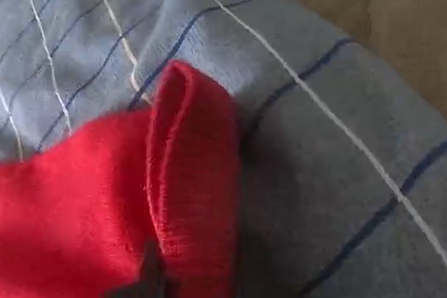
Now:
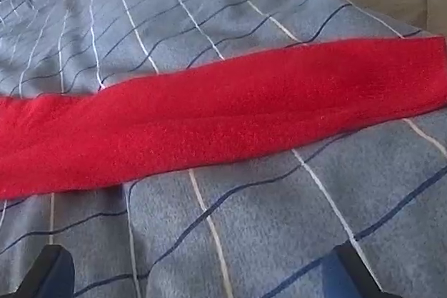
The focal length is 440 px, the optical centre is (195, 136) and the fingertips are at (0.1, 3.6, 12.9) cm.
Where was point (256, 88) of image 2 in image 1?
[74, 222]
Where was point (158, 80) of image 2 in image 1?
[2, 173]
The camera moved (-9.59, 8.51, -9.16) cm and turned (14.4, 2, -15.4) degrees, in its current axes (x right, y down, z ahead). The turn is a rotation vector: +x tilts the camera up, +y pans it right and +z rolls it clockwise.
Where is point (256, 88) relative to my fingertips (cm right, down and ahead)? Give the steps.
Match in image 1: (74, 222)
Lens distortion: small
Corrected for the turn = (74, 222) rotated by (-14.4, -2, 15.4) degrees = (12, 304)
Shift in x = 12 - 256 = -244 px
Pixels from centre = 12 - 195 = -183 px
Depth = (focal length × move right - pixels from centre × move ahead) / shift = (440 × (-9.59) - (-183) × (-9.16)) / (-244) = (-4219.6 - 1676.28) / (-244) = -5895.88 / (-244) = 24.2 cm
Right of the camera = (x - centre x) × depth / focal length = (256 - 195) × 24.2 / 440 = 3.4 cm
Down from the camera = (y - centre y) × depth / focal length = (88 - 136) × 24.2 / 440 = -2.6 cm
From the fingertips = (right, down, depth) - fingertips = (3.4, -2.6, 24.2) - (0.1, 3.6, 12.9) = (3.3, -6.2, 11.3) cm
If I closed now, would that point be between the fingertips? no
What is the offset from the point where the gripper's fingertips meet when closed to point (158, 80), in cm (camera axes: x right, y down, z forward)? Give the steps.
Match in image 1: (2, 173)
Lens distortion: significant, but it mostly cancels in the depth
Corrected for the turn = (2, 173) rotated by (-14.4, -2, 15.4) degrees = (-43, 230)
Shift in x = -43 - 158 = -201 px
Pixels from centre = -43 - 195 = -238 px
Depth = (focal length × move right - pixels from centre × move ahead) / shift = (440 × (-9.59) - (-238) × (-9.16)) / (-201) = (-4219.6 - 2180.08) / (-201) = -6399.68 / (-201) = 31.8 cm
Right of the camera = (x - centre x) × depth / focal length = (158 - 195) × 31.8 / 440 = -2.7 cm
Down from the camera = (y - centre y) × depth / focal length = (80 - 136) × 31.8 / 440 = -4.0 cm
From the fingertips = (right, down, depth) - fingertips = (-2.7, -4.0, 31.8) - (0.1, 3.6, 12.9) = (-2.8, -7.6, 18.9) cm
If I closed now, would that point be between the fingertips? no
